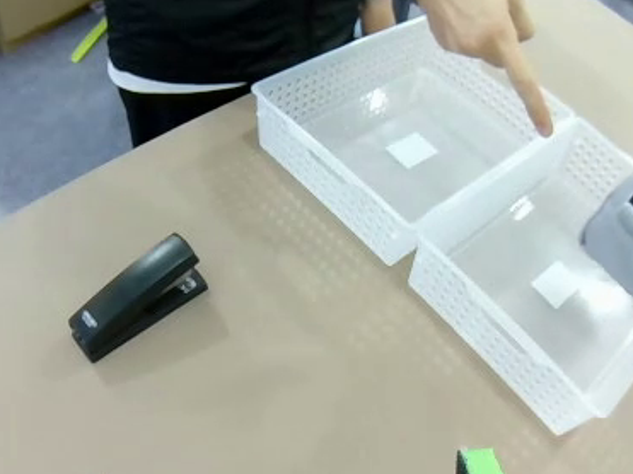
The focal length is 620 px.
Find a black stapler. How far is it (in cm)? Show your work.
Pixel: (161, 282)
Edges: (74, 338), (196, 257)
Size in pixels = sqrt((196 - 74)^2 + (338 - 257)^2) = 146 px
True size: about 11.5 cm
Depth = focal length * true size / size in pixels = 620 * 11.5 / 146 = 48.8 cm
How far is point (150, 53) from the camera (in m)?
0.740
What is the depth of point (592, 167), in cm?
59.2
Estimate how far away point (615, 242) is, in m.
0.390
